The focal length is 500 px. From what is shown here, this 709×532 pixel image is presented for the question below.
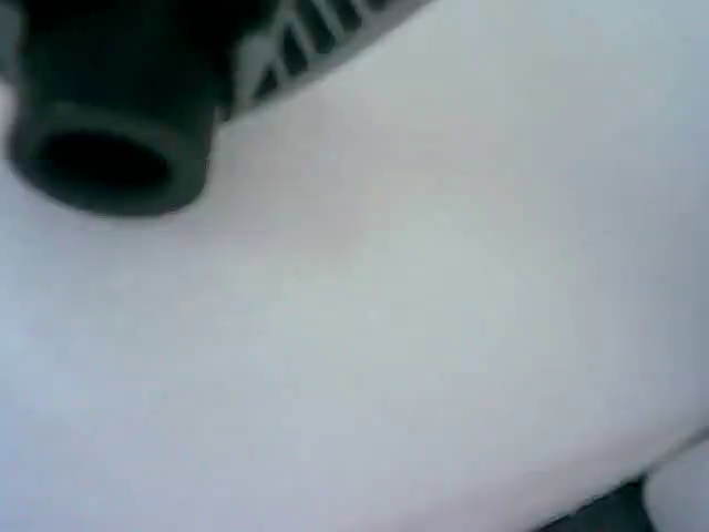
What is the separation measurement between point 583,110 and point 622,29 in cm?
1.9

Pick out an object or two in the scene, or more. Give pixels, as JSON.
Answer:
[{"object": "black sleeve", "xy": [111, 139]}]

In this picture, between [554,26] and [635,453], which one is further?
[635,453]

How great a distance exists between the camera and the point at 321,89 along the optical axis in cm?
12.5

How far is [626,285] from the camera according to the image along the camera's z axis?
0.140 metres

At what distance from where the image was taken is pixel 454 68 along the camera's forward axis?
12.1 cm

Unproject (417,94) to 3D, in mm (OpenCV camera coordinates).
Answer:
(17, -40, 124)

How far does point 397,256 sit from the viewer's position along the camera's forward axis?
14.3cm

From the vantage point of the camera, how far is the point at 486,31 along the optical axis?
0.117 meters

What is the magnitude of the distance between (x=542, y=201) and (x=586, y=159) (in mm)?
14

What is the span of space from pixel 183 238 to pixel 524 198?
9.6 cm

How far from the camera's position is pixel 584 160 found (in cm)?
12.7

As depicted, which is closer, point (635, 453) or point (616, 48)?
point (616, 48)

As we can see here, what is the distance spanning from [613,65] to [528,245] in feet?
0.156

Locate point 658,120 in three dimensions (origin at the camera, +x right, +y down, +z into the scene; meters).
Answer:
(0.075, -0.033, 0.121)

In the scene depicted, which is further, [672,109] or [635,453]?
[635,453]

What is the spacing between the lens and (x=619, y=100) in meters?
0.120

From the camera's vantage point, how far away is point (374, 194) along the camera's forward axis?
0.135 m
